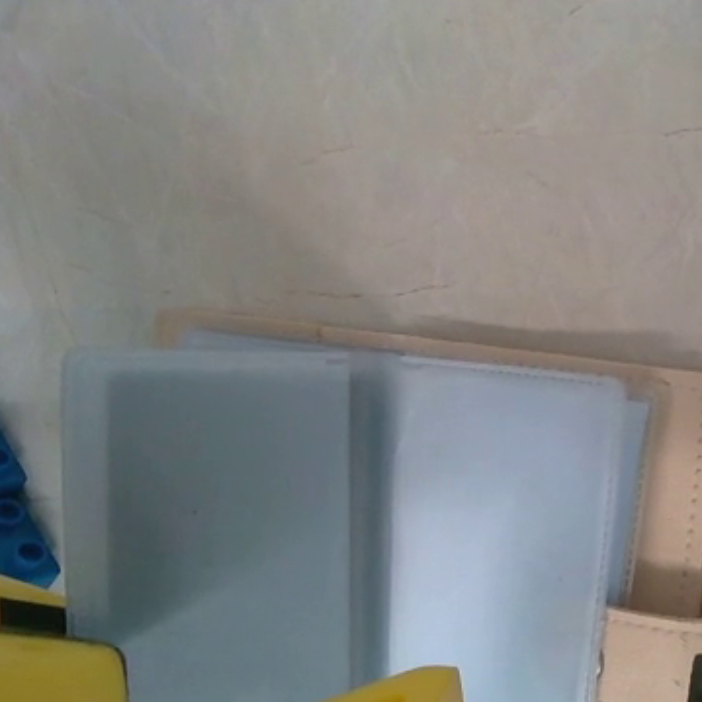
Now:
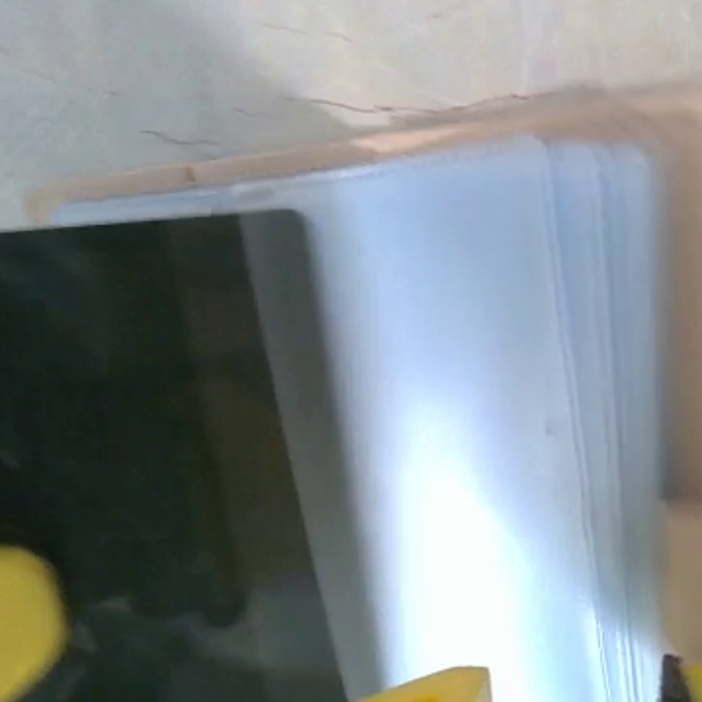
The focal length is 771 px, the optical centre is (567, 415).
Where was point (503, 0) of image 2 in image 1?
[425, 237]
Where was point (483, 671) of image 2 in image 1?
on the gripper
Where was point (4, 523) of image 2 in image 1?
moved
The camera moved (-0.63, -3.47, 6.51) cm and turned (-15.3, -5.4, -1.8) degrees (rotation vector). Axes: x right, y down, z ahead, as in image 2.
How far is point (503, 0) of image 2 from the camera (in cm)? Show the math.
Same point in image 1: (425, 237)
Lens distortion: small
Corrected for the turn = (425, 237) rotated by (15.3, 5.4, 1.8) degrees = (498, 0)
Disparity in x = 498 - 503 = -5 px, too small to triangulate
Depth by eye: about 9.4 cm
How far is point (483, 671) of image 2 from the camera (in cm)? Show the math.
Same point in image 1: it moves with the camera, so can't triangulate
Depth by eye: about 8.6 cm
